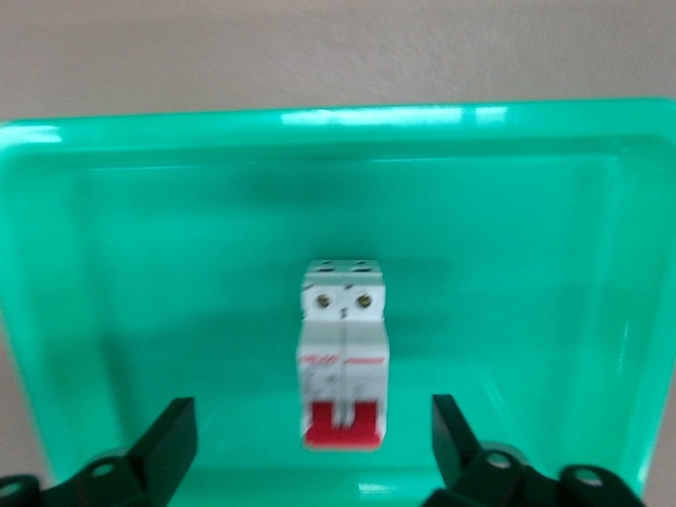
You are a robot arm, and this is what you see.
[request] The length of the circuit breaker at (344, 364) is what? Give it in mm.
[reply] 88 mm, roughly.
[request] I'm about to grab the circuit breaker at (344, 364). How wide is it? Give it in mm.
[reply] My estimate is 36 mm.
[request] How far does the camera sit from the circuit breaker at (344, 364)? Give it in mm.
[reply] Estimated at 164 mm.
